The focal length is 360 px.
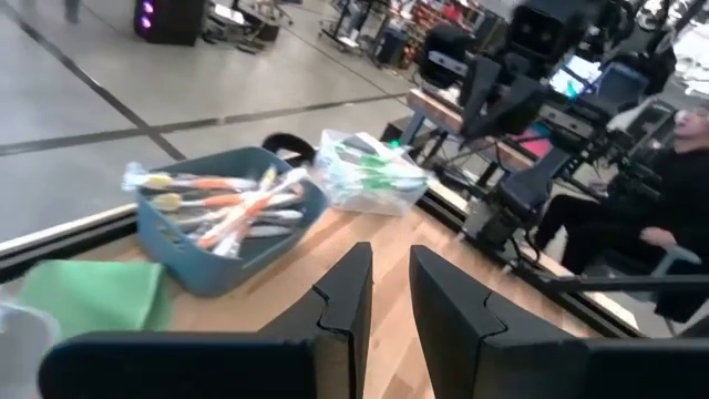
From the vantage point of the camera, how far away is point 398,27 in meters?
5.464

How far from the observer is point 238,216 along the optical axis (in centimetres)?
42.7

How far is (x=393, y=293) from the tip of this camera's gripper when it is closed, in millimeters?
437

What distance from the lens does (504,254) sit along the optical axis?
0.739 metres

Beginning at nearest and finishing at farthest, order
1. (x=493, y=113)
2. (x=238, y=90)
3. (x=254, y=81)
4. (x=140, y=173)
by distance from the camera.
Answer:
(x=493, y=113)
(x=140, y=173)
(x=238, y=90)
(x=254, y=81)

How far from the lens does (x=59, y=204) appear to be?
4.804ft

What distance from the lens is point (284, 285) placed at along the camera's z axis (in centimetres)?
45.1

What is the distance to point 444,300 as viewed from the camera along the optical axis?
7.1 cm

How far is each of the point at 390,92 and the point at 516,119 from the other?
524.6 centimetres

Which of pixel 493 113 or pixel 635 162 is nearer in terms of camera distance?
pixel 493 113

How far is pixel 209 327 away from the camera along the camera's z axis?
0.365 meters

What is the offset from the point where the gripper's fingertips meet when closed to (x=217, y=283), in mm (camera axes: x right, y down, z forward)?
(-152, 63, 257)

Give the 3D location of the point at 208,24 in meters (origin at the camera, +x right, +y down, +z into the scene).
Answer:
(-1.700, -2.041, 4.099)

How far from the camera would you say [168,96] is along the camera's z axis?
2.614 meters

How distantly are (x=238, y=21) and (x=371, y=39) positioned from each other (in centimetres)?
213.7

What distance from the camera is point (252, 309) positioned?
403 millimetres

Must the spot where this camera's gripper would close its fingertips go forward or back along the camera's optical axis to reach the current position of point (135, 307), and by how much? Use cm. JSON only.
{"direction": "forward", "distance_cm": 21.8}

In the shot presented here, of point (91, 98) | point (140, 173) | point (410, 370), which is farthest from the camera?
point (91, 98)

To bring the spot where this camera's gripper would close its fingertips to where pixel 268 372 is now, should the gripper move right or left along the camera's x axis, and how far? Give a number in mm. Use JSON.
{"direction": "left", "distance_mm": 19}

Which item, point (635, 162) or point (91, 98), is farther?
point (91, 98)

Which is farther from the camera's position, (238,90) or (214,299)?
(238,90)

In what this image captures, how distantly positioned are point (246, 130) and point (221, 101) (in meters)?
0.437

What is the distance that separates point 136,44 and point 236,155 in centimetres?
336.7

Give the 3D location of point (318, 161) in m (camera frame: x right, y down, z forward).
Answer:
(-0.072, -0.077, 0.676)

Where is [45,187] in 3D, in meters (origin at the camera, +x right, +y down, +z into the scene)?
(-1.316, -0.062, 1.505)

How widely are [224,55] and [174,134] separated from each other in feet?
6.356

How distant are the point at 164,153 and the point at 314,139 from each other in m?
1.301
